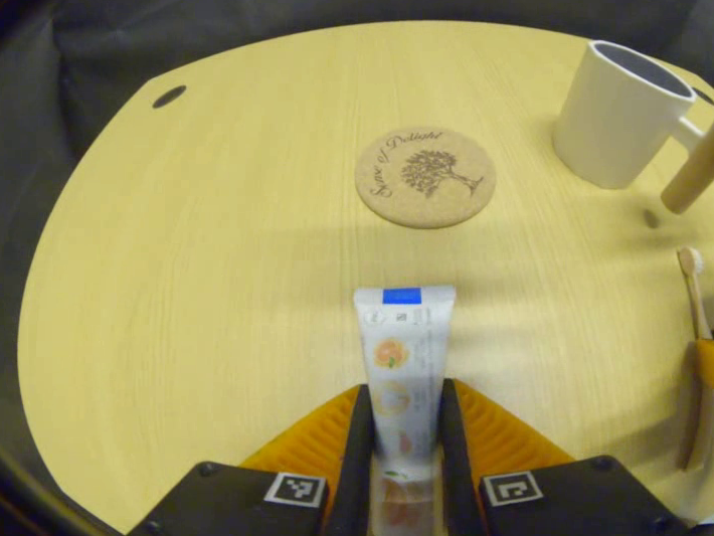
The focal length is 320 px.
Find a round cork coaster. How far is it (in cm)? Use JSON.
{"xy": [426, 170], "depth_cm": 21.9}
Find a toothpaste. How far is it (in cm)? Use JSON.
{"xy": [403, 314], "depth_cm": 10.7}
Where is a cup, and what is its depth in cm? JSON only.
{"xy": [628, 105], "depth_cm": 14.4}
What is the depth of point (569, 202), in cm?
20.9
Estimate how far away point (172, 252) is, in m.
0.195
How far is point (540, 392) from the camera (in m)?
0.153
